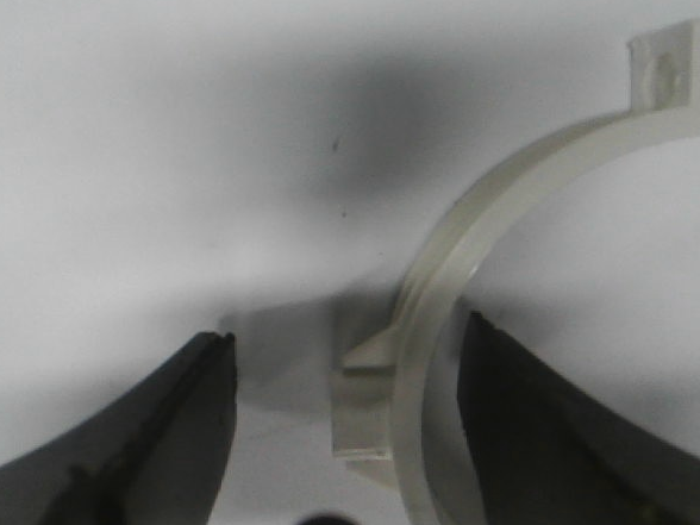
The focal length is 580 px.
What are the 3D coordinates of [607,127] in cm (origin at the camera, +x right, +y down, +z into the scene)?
(5.0, -2.6, 11.3)

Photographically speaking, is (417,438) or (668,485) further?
(417,438)

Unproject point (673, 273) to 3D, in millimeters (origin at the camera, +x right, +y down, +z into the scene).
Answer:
(74, 2, 135)

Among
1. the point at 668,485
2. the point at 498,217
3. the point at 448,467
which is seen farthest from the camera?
the point at 448,467

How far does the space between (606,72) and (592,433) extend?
8.1 cm

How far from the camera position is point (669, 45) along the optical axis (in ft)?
0.397

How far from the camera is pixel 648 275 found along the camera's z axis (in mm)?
134

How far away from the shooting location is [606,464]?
7.2 centimetres

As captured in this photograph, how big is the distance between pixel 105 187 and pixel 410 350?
72 mm

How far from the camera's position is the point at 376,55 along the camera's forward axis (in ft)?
0.400

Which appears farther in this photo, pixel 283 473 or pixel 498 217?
pixel 283 473

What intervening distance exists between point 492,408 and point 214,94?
8.3cm

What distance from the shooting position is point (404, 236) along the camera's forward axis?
129mm

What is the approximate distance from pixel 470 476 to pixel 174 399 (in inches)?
3.01

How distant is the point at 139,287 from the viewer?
0.420 feet

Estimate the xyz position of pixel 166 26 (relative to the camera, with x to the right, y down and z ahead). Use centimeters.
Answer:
(-3.8, -4.8, 11.8)

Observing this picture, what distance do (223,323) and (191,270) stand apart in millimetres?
14

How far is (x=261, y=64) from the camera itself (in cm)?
12.1

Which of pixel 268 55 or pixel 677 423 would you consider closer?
pixel 268 55

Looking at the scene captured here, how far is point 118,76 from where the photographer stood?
120mm

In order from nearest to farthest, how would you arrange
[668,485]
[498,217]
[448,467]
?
[668,485] → [498,217] → [448,467]

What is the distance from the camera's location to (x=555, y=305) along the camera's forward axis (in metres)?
0.134

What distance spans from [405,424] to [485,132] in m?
0.063
